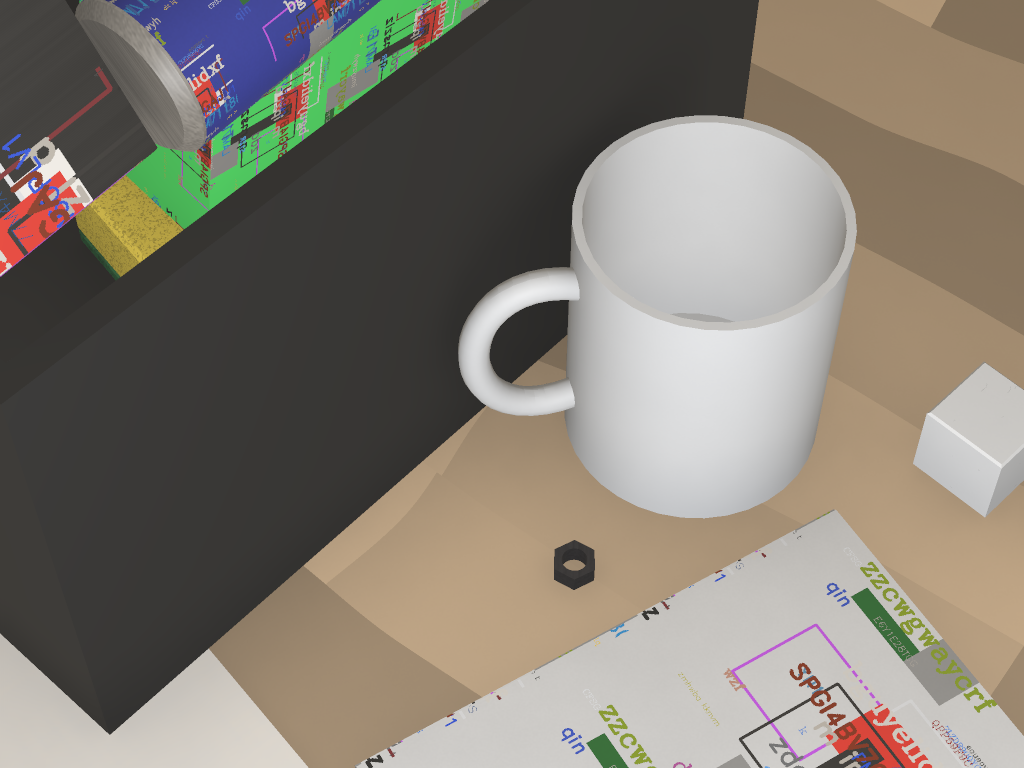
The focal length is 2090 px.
how far the nut at x=574, y=553 from the cube at x=976, y=440
[cm]
13.3 cm
camera to the mug distance pls
[cm]
70.4 cm
Any idea how wide the nut is? [cm]
1.3 cm
